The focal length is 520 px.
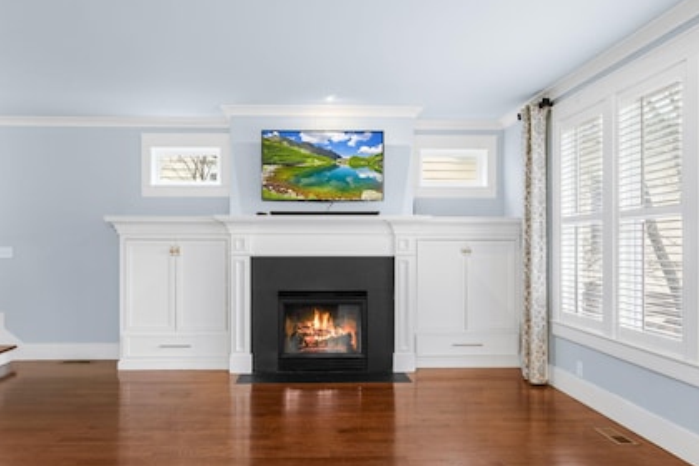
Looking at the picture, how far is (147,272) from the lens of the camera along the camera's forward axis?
533 centimetres

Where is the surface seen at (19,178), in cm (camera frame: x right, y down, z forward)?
(-367, -60, 565)

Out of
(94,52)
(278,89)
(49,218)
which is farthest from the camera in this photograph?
(49,218)

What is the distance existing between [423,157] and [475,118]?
0.69 m

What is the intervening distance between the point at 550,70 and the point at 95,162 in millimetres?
4716

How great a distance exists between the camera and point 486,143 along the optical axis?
6.03 metres

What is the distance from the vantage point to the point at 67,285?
5.64 meters

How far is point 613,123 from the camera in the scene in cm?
395

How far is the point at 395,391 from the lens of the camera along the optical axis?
4578 millimetres

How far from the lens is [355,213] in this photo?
5.47 m

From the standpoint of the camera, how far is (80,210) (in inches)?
224

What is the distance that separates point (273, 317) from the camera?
17.0ft

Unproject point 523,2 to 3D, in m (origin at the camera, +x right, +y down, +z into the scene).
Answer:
(1.02, -1.35, 3.17)

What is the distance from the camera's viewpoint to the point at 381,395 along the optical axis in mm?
4475

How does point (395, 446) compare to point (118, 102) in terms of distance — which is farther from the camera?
point (118, 102)

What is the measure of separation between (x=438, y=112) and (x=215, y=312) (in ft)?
10.4

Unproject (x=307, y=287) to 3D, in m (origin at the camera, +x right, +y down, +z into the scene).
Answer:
(-0.44, 0.55, 5.23)

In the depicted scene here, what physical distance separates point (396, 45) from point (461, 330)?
300 centimetres

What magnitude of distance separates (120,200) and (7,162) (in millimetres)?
1298

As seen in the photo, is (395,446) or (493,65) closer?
(395,446)

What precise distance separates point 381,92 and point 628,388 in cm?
315

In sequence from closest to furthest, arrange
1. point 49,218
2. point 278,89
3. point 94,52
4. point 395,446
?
point 395,446 < point 94,52 < point 278,89 < point 49,218

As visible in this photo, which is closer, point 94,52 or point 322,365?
point 94,52
